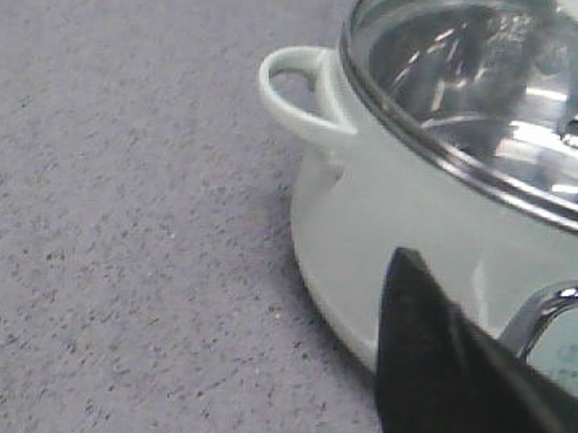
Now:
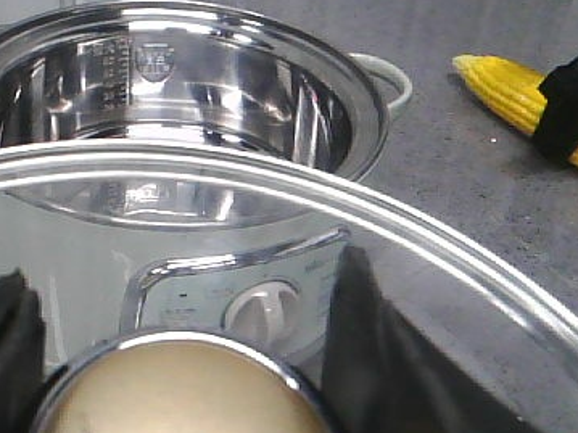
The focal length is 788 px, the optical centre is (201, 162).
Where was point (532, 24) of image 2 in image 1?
out of view
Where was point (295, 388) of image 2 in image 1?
out of view
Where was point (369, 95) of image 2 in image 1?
out of view
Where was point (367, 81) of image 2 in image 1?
out of view
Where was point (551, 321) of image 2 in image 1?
out of view
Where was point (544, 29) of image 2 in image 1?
out of view
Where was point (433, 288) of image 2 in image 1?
out of view
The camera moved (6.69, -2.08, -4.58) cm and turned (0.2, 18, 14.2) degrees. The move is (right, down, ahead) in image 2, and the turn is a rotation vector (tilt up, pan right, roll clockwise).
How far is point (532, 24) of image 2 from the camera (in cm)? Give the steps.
In image 1: out of view, so can't triangulate
Depth: about 87.4 cm
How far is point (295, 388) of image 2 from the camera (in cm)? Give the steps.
In image 1: out of view, so can't triangulate
Depth: about 9.9 cm
